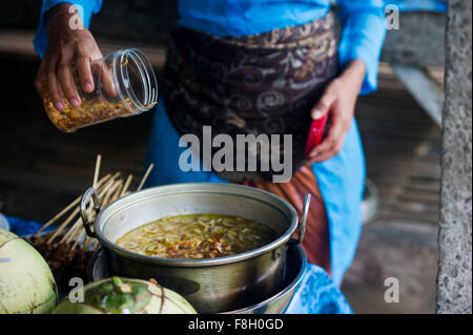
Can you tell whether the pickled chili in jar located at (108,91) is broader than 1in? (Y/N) Y
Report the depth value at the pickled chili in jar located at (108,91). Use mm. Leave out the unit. 1003
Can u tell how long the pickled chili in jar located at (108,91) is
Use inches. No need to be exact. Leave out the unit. 6
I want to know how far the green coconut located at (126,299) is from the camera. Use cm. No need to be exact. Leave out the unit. 81
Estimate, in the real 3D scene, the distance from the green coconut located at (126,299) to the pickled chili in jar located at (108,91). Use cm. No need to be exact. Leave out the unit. 32
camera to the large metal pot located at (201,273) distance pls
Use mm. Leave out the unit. 893
